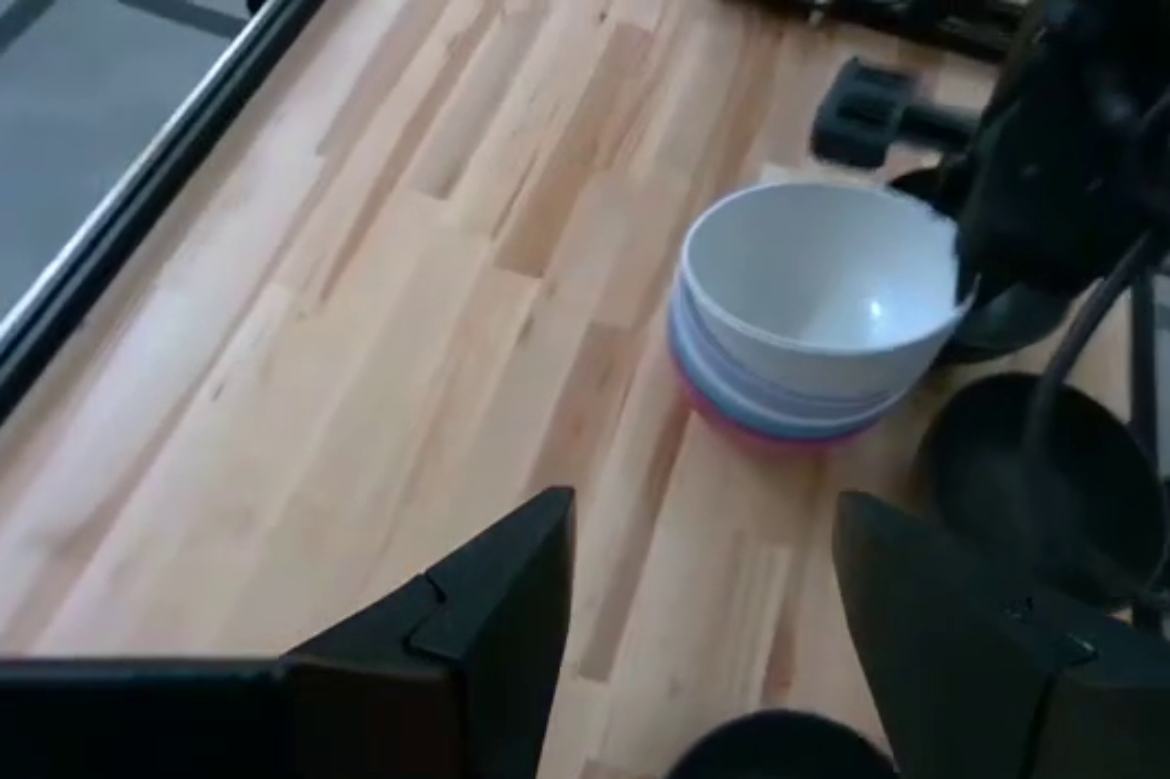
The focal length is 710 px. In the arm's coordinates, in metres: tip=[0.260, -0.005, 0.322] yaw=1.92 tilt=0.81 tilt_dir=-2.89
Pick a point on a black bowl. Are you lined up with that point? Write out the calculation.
Black bowl: at (1098, 479)
Spot straight below the gripper: (612, 687)
Offset right in the picture ≈ 0.304 m
Offset up in the picture ≈ 0.119 m
Picture right, in the arm's axes = (cos(yaw), sin(yaw)) = (cos(1.92), sin(1.92)) = (-0.342, 0.940)
Picture up, in the arm's axes = (-sin(yaw), cos(yaw)) = (-0.940, -0.342)
Move = offset right * picture right + offset up * picture up = 0.304 * (-0.342, 0.940) + 0.119 * (-0.940, -0.342) = (-0.216, 0.245) m
New position = tip + move = (0.260, -0.005) + (-0.216, 0.245) = (0.044, 0.240) m
Length of the move = sqrt((-0.216)^2 + 0.245^2) = 0.327 m
Lined up (within 0.02 m)? 0.327 >= 0.02, so no
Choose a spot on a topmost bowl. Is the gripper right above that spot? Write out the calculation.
Topmost bowl: at (819, 273)
Spot straight below the gripper: (612, 687)
Offset right in the picture ≈ 0.111 m
Offset up in the picture ≈ 0.218 m
Picture right, in the arm's axes = (cos(yaw), sin(yaw)) = (cos(1.92), sin(1.92)) = (-0.342, 0.940)
Picture up, in the arm's axes = (-sin(yaw), cos(yaw)) = (-0.940, -0.342)
Move = offset right * picture right + offset up * picture up = 0.111 * (-0.342, 0.940) + 0.218 * (-0.940, -0.342) = (-0.243, 0.030) m
New position = tip + move = (0.260, -0.005) + (-0.243, 0.030) = (0.017, 0.025) m
Length of the move = sqrt((-0.243)^2 + 0.030^2) = 0.245 m
Lined up (within 0.02 m)? 0.245 >= 0.02, so no
